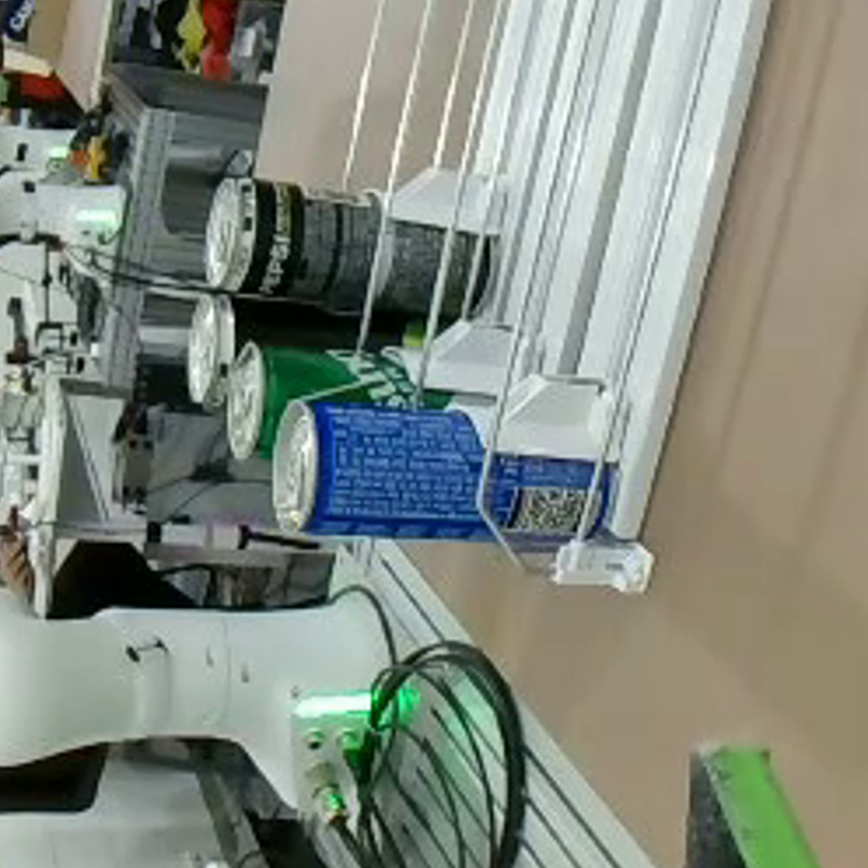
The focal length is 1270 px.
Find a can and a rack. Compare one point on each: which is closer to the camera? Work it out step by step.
Can: pixel (362, 467), depth ≈ 47.8 cm
Rack: pixel (586, 1), depth ≈ 57.6 cm
Depths: 47.8 < 57.6
Answer: can
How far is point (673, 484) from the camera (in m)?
0.50
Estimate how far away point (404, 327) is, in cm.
66.8
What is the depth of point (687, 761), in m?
0.48
